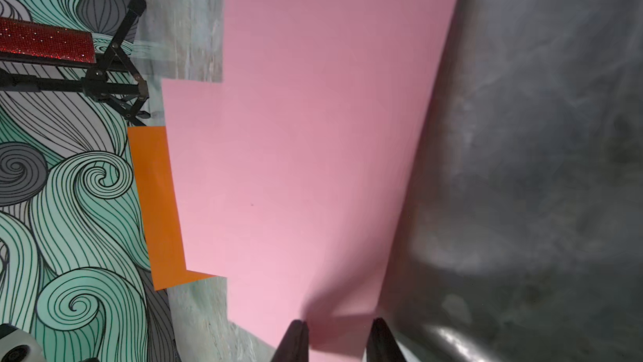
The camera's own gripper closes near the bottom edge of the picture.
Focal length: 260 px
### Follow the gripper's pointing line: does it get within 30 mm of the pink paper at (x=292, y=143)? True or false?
false

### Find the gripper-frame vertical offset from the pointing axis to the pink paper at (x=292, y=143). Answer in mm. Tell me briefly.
Move 60 mm up.

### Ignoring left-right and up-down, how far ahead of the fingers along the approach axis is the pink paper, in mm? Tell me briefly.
It's 30 mm.

